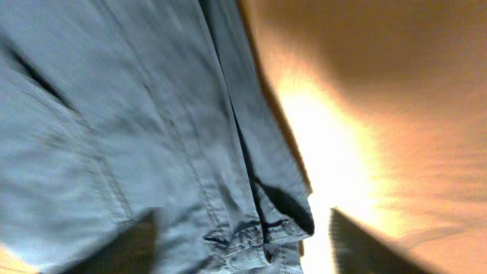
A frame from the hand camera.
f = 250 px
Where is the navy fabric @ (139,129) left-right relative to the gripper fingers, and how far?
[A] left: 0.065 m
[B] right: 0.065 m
[A]
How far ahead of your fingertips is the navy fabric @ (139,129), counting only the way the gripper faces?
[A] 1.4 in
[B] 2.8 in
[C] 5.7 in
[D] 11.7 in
[B]
